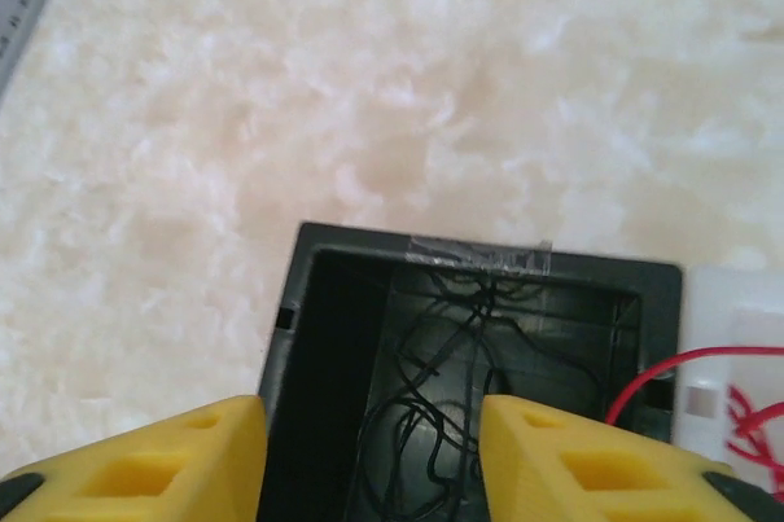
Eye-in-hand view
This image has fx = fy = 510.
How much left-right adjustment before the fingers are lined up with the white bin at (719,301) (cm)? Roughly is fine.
Right: 9 centimeters

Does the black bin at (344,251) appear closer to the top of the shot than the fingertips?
Yes

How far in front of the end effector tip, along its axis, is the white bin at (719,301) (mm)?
40 millimeters

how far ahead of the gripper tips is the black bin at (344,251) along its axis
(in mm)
83 millimeters

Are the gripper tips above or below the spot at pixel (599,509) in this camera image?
Above

